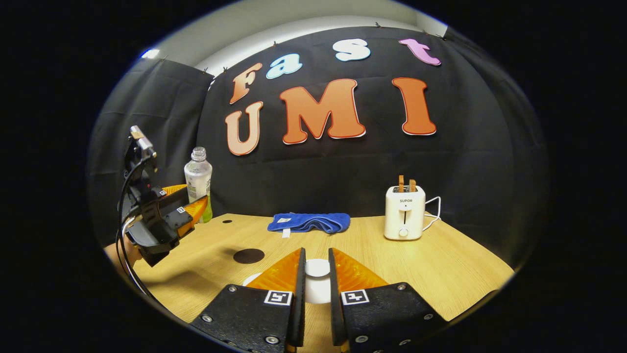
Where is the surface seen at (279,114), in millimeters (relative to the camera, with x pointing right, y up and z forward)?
(-169, 358, 682)

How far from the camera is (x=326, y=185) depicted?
649mm

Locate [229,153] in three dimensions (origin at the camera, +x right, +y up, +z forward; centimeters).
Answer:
(-50.4, 17.7, 80.7)

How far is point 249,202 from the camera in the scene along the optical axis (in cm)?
79.4

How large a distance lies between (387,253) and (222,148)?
100.9cm

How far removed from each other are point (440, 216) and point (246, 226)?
0.850 meters

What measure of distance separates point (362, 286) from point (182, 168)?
1183 mm

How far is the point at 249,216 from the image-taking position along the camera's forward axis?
788mm

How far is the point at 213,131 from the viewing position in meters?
0.860

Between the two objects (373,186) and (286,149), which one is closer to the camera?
(373,186)

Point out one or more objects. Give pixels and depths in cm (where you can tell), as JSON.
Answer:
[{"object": "toaster", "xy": [404, 218], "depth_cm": 35.9}, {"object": "lid", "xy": [317, 267]}, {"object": "coaster", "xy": [248, 255], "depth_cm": 38.3}, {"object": "tabletop", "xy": [441, 264]}]

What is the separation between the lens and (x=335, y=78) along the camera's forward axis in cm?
56.9

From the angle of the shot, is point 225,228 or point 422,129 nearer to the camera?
point 422,129

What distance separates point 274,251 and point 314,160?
1.399 ft

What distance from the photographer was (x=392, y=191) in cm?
44.4

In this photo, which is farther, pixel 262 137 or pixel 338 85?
pixel 262 137

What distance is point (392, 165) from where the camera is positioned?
0.543m

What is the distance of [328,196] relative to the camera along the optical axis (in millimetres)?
658
